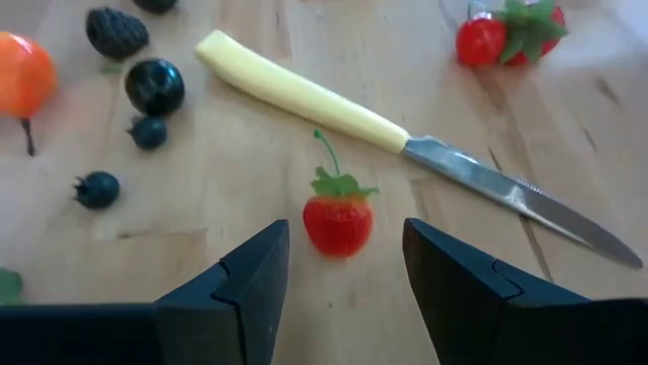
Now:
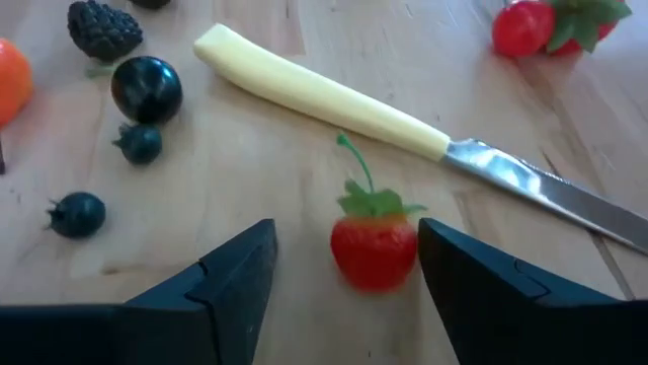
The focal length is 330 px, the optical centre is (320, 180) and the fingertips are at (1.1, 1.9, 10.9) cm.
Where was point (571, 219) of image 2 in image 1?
[508, 206]
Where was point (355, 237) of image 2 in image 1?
[322, 212]
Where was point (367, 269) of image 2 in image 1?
[330, 237]
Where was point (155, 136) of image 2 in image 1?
[161, 127]
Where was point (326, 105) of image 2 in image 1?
[306, 104]
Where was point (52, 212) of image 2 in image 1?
[78, 187]
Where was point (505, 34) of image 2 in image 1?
[466, 46]
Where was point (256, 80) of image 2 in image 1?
[247, 81]
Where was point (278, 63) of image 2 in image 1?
[267, 66]
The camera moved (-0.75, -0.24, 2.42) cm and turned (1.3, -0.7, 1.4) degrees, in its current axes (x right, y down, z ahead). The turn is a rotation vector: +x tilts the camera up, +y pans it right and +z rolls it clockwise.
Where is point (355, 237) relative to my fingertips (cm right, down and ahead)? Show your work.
Same point in image 1: (322, 212)
Lens distortion: small
With the camera's turn undone = (322, 212) rotated by (-1.3, 0.7, -1.4) degrees = (327, 219)
Disparity in x = 327 - 355 = -28 px
Pixels from centre = 327 - 320 = 7 px
Depth = (focal length * move right - pixels from centre * move ahead) / disparity = (330 * (-0.75) - 7 * 2.42) / (-28) = (-247.5 - 16.94) / (-28) = -264.44 / (-28) = 9.4 cm
Right of the camera = (x - centre x) * depth / focal length = (355 - 320) * 9.4 / 330 = 1.0 cm
Down from the camera = (y - centre y) * depth / focal length = (237 - 180) * 9.4 / 330 = 1.6 cm
From the fingertips = (right, down, depth) - fingertips = (1.0, 1.6, 9.4) - (1.1, 1.9, 10.9) = (-0.1, -0.3, -1.5) cm
If I closed now, would that point be between the fingertips? yes
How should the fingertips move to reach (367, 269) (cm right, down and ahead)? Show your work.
Same point in image 1: (330, 237)
Lens distortion: small
With the camera's turn undone = (330, 237) rotated by (-1.3, 0.7, -1.4) degrees = (336, 244)
Disparity in x = 336 - 367 = -31 px
Pixels from centre = 336 - 320 = 16 px
Depth = (focal length * move right - pixels from centre * move ahead) / disparity = (330 * (-0.75) - 16 * 2.42) / (-31) = (-247.5 - 38.72) / (-31) = -286.22 / (-31) = 9.2 cm
Right of the camera = (x - centre x) * depth / focal length = (367 - 320) * 9.2 / 330 = 1.3 cm
Down from the camera = (y - centre y) * depth / focal length = (269 - 180) * 9.2 / 330 = 2.5 cm
From the fingertips = (right, down, depth) - fingertips = (1.3, 2.5, 9.2) - (1.1, 1.9, 10.9) = (0.2, 0.6, -1.7) cm
If I closed now, would that point be between the fingertips? yes
